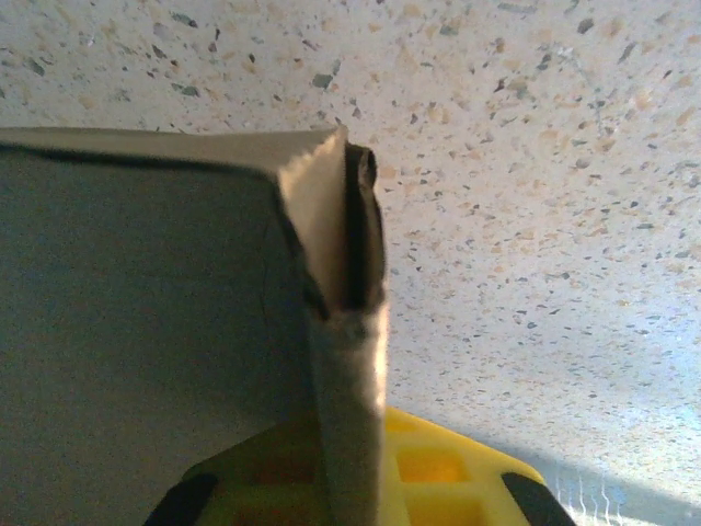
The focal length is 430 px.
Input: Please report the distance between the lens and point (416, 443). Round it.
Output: The depth is 7 centimetres.
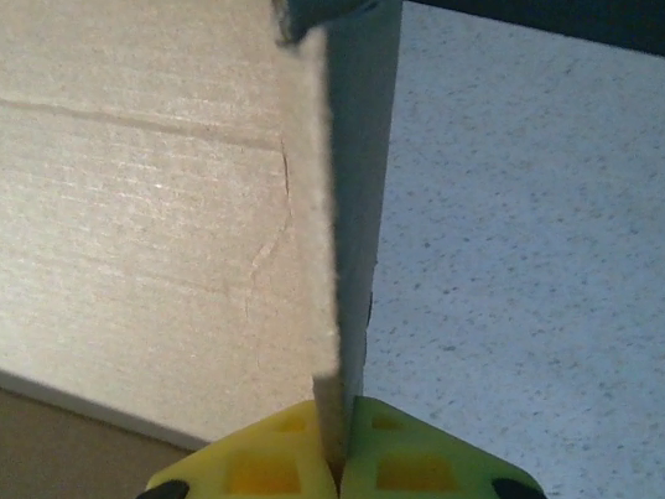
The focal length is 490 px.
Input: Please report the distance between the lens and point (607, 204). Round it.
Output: The depth is 35 centimetres.
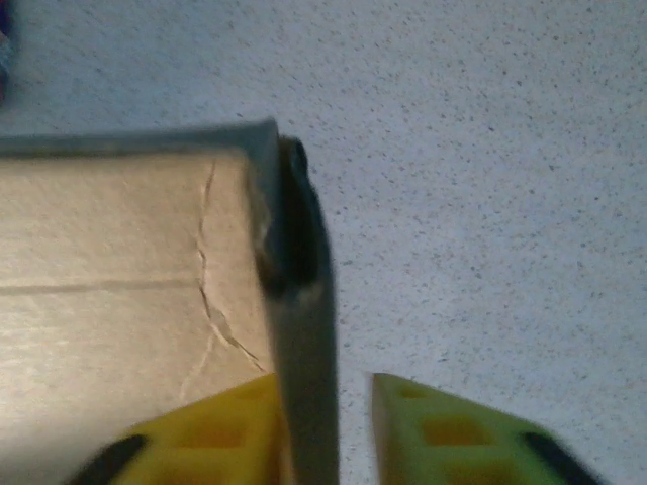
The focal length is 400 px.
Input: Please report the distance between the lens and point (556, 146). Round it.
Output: The depth is 32 centimetres.
